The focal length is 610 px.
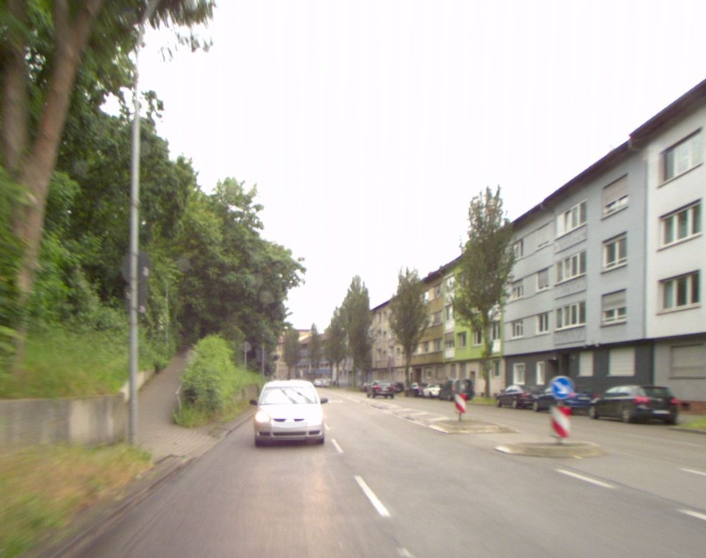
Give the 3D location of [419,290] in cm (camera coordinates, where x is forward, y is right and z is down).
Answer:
(6609, 623, 153)

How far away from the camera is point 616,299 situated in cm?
3486

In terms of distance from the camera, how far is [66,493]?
615 cm

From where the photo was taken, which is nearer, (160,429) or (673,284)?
(160,429)

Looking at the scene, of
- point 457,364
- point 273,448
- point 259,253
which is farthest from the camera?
point 457,364

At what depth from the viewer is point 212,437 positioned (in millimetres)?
15882

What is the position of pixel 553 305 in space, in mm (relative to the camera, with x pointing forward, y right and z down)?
(42267, 12475, 2007)

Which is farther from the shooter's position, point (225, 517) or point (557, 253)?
point (557, 253)

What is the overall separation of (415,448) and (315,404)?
10.2 feet

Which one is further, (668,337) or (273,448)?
(668,337)

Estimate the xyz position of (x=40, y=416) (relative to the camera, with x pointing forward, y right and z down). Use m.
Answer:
(9.24, -5.21, 2.21)

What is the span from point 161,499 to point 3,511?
10.4 feet

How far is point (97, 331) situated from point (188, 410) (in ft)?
26.2

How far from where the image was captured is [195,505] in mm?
7768

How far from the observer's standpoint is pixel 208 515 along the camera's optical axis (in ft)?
23.2

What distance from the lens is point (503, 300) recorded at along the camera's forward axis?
145 feet

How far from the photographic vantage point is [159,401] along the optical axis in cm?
2077

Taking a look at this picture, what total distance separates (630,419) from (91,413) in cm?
2000

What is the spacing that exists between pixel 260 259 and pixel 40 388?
30.4m

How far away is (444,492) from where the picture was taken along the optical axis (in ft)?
27.9

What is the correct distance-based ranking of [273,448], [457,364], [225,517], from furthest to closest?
[457,364] → [273,448] → [225,517]

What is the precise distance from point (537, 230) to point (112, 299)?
3005 centimetres

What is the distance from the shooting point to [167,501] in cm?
793
